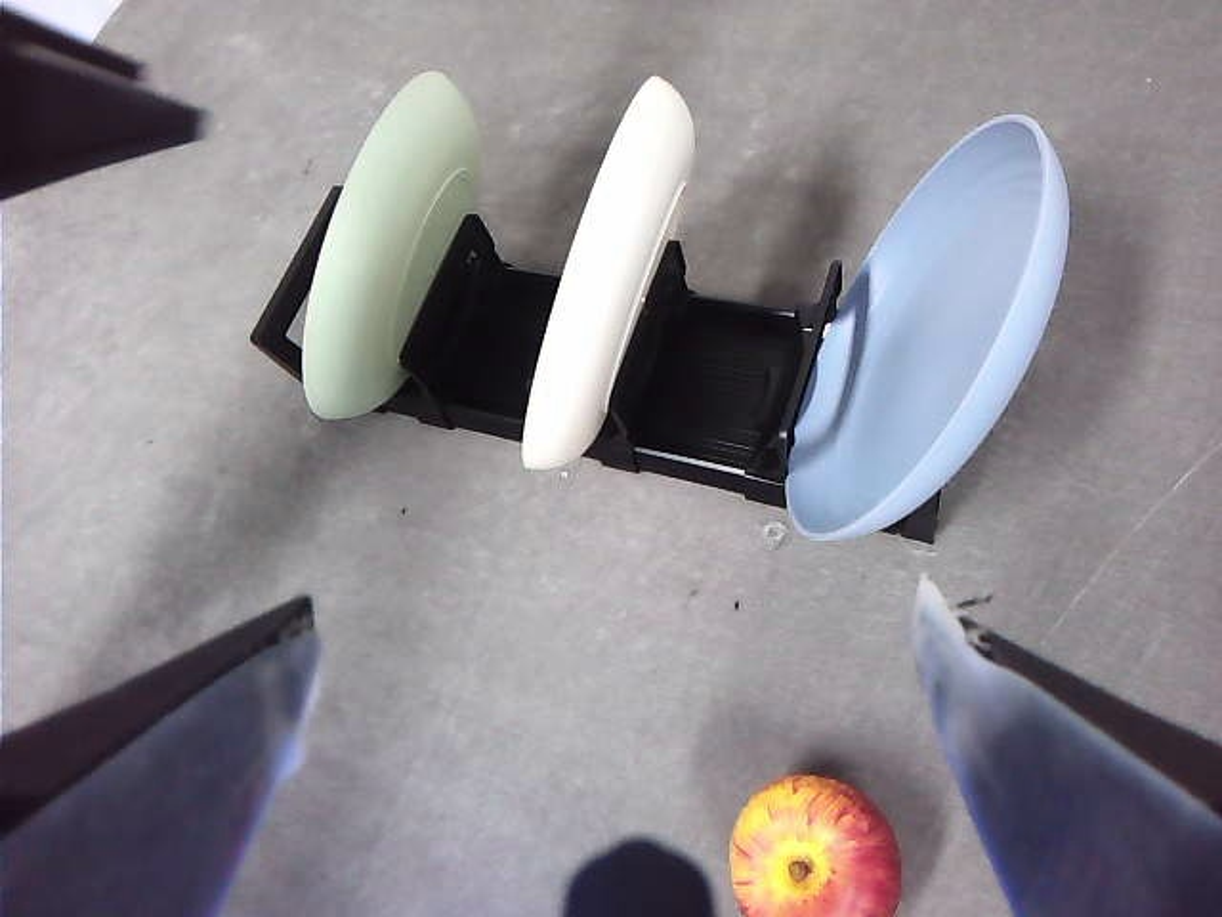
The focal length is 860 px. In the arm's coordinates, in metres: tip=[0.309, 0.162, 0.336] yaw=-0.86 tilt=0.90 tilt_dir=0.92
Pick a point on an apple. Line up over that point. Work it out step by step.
Apple: at (816, 849)
Spot straight below the gripper: (771, 814)
Gap right in the picture ≈ 0.017 m
Gap up in the picture ≈ -0.014 m
Picture right, in the arm's axes = (cos(yaw), sin(yaw)) = (cos(-0.86), sin(-0.86)) = (0.652, -0.758)
Picture up, in the arm's axes = (-sin(yaw), cos(yaw)) = (0.758, 0.652)
Move = gap right × picture right + gap up × picture up = 0.017 × (0.652, -0.758) + (-0.014) × (0.758, 0.652) = (0.000, -0.022) m
Target = tip + move = (0.309, 0.162) + (0.000, -0.022) = (0.309, 0.140) m
Length of the move = √(0.000² + (-0.022)²) = 0.022 m
Lined up before moving (within 0.02 m)? 0.022 ≥ 0.02, so no
